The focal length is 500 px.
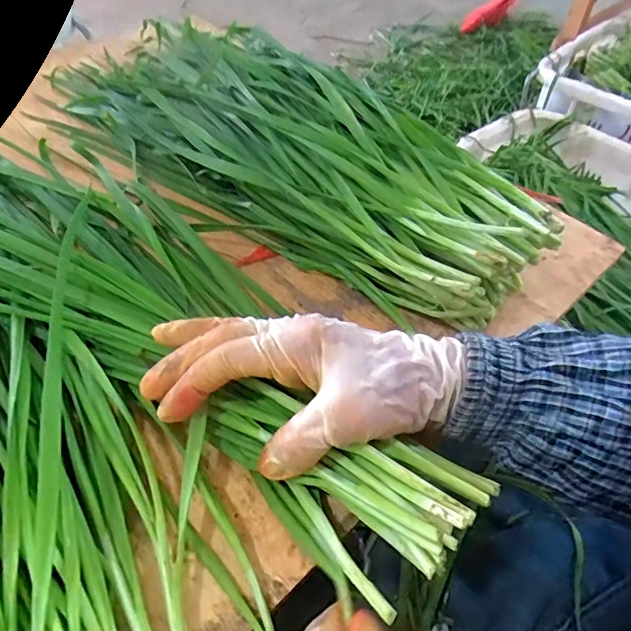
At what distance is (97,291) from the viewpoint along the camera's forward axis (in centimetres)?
30.0

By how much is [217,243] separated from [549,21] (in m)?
2.440

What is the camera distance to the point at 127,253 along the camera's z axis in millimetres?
349

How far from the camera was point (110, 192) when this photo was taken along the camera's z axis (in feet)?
1.187

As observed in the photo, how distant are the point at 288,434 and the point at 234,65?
0.348 meters

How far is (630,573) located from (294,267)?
29.5 centimetres

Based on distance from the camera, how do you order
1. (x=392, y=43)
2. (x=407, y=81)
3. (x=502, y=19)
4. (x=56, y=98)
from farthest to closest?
(x=502, y=19) > (x=392, y=43) > (x=407, y=81) > (x=56, y=98)

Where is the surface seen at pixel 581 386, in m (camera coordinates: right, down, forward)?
(0.124, 0.033, 0.233)

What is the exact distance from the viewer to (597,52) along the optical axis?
1088 millimetres

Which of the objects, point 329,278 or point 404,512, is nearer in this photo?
point 404,512

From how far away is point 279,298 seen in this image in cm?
34.7

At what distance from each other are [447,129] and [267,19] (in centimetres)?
73.8

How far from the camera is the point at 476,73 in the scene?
5.223ft

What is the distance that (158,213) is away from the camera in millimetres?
359

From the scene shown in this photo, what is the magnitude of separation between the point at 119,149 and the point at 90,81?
0.453 feet

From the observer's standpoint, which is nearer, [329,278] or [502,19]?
[329,278]

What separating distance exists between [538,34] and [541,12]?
5.49 inches

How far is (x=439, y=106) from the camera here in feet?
5.007

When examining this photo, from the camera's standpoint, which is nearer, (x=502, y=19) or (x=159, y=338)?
(x=159, y=338)

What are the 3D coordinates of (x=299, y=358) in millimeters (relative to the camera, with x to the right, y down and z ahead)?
(-7, 20, 230)

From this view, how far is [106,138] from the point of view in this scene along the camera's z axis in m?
0.465

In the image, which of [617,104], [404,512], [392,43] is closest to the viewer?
[404,512]

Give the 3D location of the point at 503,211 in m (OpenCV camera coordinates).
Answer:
(0.122, -0.068, 0.325)
